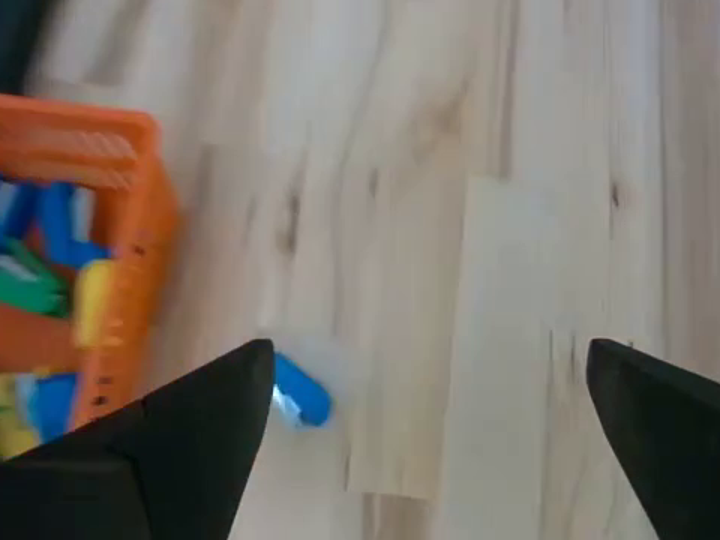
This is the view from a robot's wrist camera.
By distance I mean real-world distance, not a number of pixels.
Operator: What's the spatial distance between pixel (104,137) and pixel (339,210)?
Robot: The actual distance between pixel (104,137) and pixel (339,210) is close to 0.101 m.
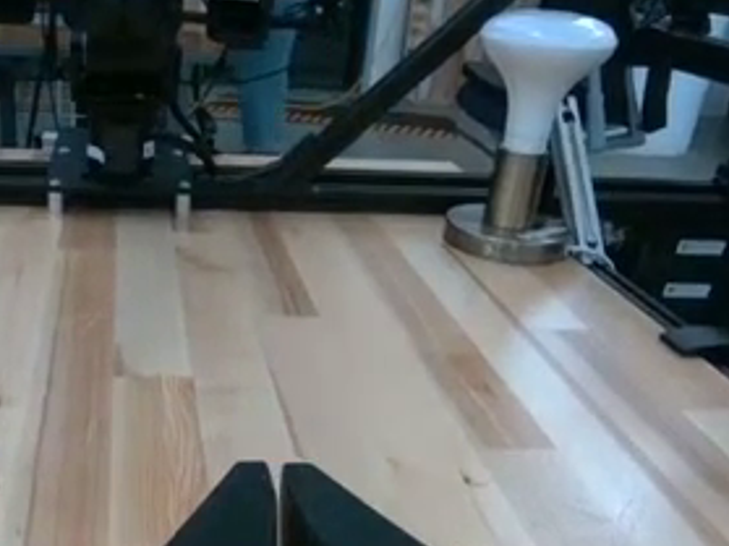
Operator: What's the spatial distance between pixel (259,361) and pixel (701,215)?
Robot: The actual distance between pixel (259,361) and pixel (701,215) is close to 0.522 m.
